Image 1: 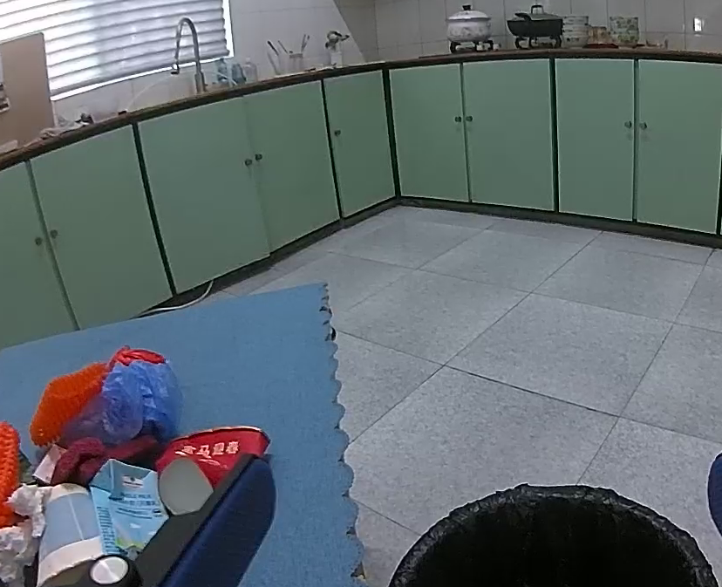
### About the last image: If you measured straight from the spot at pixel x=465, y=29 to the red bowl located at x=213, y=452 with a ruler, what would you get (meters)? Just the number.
2.59

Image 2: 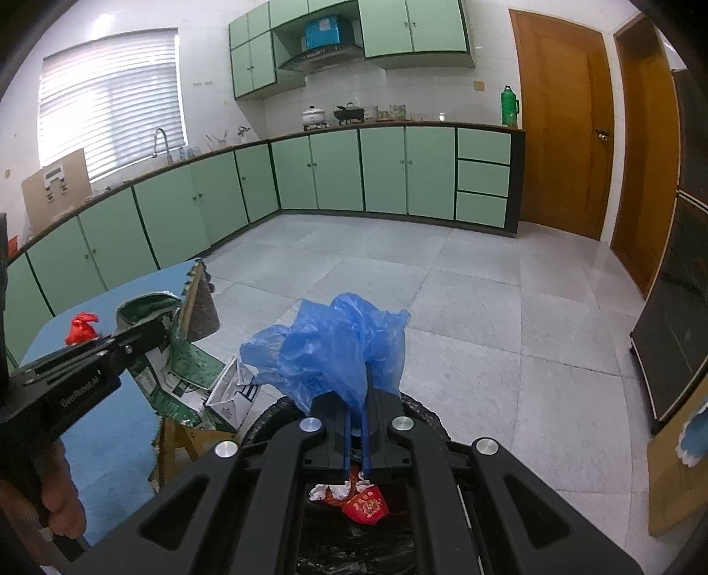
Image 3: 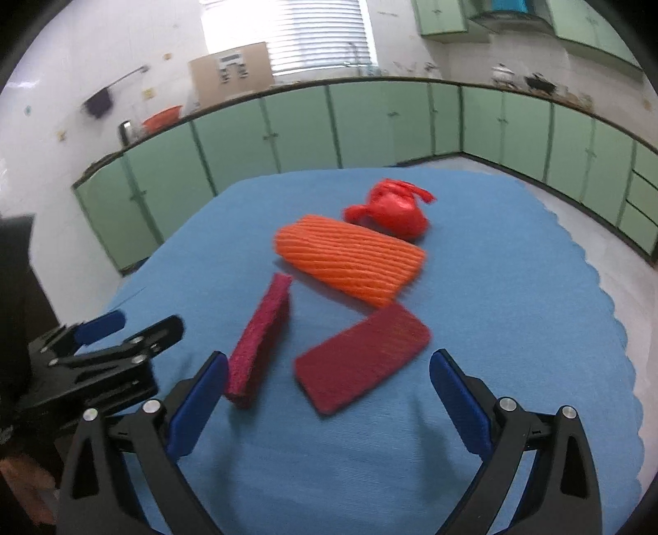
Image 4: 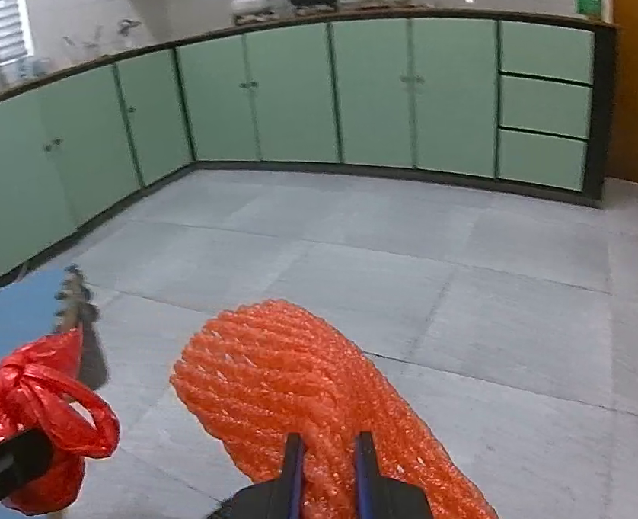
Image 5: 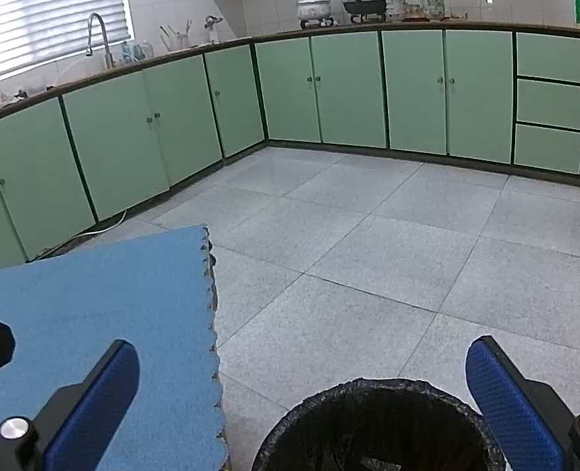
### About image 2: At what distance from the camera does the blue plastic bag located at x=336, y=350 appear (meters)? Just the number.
0.09

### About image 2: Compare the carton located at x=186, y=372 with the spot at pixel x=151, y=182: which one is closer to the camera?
carton located at x=186, y=372

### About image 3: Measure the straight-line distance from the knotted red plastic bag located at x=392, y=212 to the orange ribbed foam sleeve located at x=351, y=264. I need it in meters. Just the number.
0.07

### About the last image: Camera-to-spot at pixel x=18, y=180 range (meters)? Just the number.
1.57

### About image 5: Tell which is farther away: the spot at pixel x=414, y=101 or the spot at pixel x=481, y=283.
spot at pixel x=414, y=101

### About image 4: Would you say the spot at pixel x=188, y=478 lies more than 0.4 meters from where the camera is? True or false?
true

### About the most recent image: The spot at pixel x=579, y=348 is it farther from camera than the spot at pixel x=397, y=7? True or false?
false

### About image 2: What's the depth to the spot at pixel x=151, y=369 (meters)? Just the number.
0.15

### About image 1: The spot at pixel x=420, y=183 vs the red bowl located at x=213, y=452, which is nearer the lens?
red bowl located at x=213, y=452

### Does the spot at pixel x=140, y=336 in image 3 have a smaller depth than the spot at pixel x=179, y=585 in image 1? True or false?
false

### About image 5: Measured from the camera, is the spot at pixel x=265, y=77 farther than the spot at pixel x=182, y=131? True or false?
true

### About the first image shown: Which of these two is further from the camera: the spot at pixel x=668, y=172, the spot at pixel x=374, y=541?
spot at pixel x=668, y=172

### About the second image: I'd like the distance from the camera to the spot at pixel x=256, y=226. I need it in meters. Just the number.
2.36

